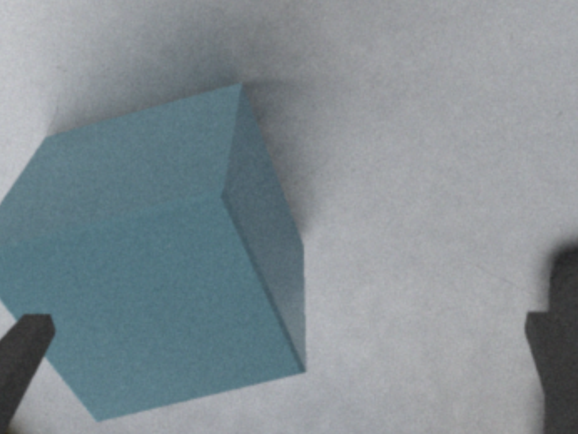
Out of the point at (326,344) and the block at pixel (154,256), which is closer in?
The block at pixel (154,256)
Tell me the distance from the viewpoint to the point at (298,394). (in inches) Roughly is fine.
10 in
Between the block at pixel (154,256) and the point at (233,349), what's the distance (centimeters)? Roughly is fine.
3 cm
